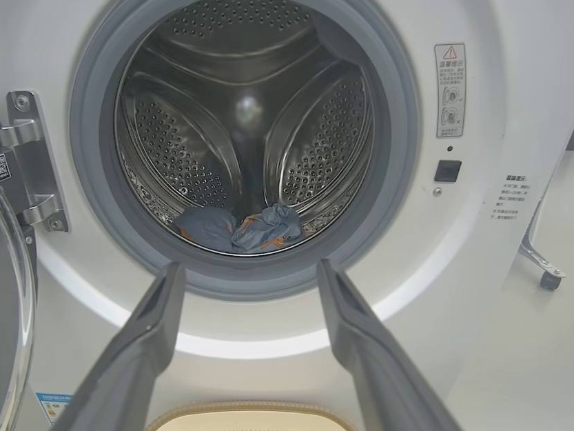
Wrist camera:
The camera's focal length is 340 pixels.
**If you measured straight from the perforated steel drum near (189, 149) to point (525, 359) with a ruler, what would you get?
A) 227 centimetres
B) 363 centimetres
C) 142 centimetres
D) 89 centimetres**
D

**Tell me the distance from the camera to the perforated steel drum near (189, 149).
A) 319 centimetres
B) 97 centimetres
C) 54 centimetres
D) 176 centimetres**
C

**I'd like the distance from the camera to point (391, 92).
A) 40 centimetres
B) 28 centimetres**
B

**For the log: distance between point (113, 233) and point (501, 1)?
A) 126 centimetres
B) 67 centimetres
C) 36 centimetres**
C

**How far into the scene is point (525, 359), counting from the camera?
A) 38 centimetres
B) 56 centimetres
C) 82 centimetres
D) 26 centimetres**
C

